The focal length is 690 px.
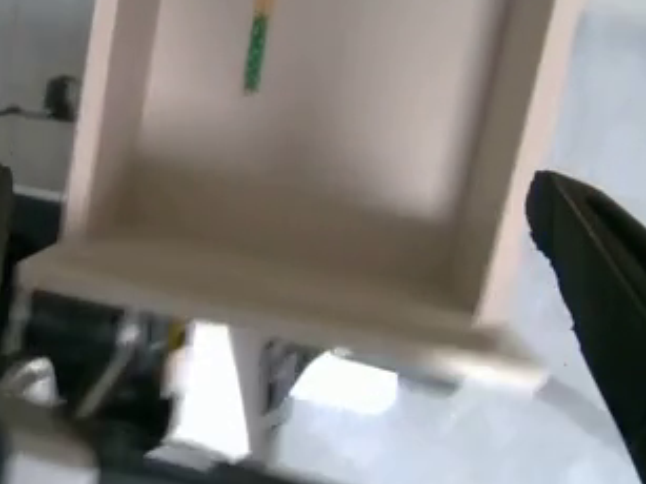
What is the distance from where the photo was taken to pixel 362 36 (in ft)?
2.05

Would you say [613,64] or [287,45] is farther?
[613,64]

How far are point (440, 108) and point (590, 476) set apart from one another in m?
0.78

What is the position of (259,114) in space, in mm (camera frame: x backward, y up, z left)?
(-640, 120, 61)

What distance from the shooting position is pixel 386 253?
672 mm

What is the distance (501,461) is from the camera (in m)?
1.16

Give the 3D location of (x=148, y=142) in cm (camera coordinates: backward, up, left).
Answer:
(-64.8, 9.7, 17.0)

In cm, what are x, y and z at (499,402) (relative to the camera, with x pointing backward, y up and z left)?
(-112.7, -24.8, -26.7)

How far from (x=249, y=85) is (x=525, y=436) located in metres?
0.79

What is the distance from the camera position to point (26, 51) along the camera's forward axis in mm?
953

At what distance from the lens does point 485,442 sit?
3.786 feet

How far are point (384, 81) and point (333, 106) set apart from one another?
0.05 m

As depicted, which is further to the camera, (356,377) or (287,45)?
(356,377)

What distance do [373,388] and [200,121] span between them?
0.63 metres

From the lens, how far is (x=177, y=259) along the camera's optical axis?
22.97 inches

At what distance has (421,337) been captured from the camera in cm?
53.0

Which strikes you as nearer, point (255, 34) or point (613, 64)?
point (255, 34)

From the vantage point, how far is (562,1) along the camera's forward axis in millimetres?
503

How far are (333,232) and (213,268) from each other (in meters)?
0.14

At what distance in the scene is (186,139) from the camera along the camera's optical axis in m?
0.65

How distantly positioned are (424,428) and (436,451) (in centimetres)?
4.7
